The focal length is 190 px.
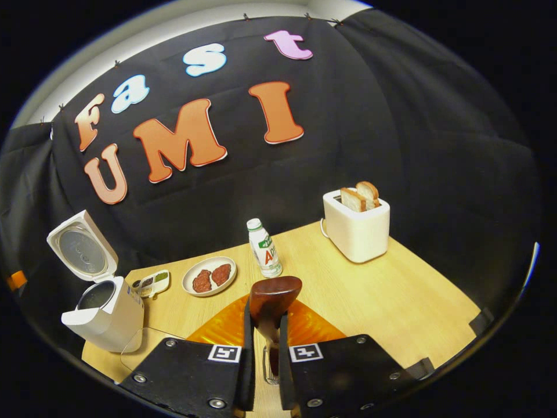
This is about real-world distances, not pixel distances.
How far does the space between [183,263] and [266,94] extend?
0.861 metres

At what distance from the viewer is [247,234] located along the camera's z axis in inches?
30.74

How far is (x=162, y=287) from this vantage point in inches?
20.67

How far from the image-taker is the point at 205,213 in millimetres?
732

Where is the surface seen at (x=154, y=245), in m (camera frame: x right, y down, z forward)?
(-0.633, 0.213, 0.772)

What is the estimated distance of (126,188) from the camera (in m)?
0.644

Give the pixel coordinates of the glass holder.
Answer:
(270, 363)

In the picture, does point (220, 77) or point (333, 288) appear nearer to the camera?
point (333, 288)

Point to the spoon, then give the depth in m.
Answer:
(272, 299), 0.092 m

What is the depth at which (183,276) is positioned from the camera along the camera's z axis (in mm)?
596

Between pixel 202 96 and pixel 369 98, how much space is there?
69.6 cm

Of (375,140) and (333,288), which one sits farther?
(375,140)

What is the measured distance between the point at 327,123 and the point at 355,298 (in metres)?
0.671

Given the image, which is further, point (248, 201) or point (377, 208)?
point (248, 201)

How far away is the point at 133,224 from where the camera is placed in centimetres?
71.8

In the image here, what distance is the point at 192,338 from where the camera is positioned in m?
0.069

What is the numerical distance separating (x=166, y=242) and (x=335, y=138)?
930mm

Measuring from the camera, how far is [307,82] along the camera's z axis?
1.885ft

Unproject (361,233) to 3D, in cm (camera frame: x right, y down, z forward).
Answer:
(19.3, 6.3, 39.2)
